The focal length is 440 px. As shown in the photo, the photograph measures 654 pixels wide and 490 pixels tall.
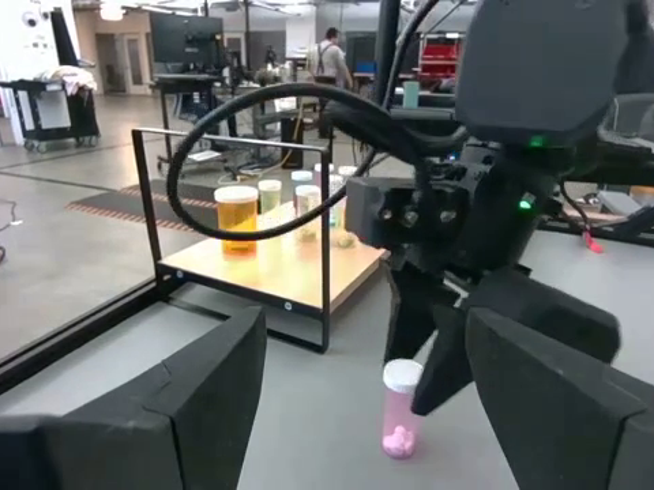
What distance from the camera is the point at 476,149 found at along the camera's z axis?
0.239m

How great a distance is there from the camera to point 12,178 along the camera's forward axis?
344.5cm

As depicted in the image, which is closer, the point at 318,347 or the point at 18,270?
the point at 318,347

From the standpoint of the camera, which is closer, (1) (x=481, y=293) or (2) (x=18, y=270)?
(1) (x=481, y=293)

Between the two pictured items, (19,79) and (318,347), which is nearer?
(318,347)

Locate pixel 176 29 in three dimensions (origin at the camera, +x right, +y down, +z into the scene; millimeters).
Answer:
(-1106, -1585, 3236)

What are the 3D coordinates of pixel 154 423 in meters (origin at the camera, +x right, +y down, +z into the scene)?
(-0.022, 0.022, 0.055)

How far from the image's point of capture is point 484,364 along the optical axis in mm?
95

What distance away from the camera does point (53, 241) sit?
2.395 m

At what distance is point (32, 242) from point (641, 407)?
2836 mm

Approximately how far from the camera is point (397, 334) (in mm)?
303

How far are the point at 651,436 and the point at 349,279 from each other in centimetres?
38.0

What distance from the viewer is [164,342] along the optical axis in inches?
16.18

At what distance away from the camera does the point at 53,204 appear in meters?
2.944

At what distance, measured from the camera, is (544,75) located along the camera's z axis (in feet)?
0.539

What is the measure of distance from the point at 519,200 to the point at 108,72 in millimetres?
4967

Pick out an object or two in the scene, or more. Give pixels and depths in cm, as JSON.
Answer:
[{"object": "small pink bottle", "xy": [399, 407], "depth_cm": 28.1}]

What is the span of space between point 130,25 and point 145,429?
4.983 metres
